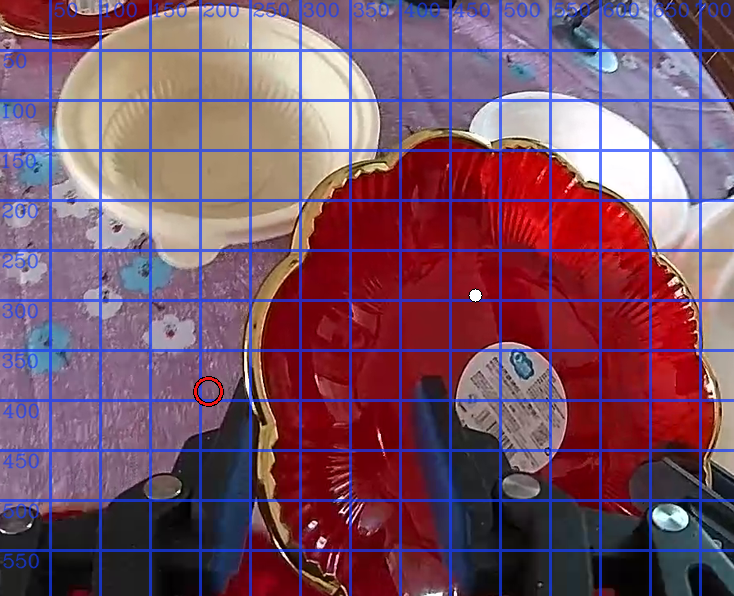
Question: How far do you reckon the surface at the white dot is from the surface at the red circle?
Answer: 4.4 inches

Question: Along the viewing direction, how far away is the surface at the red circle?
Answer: 7.7 inches

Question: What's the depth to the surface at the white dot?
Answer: 6.3 inches

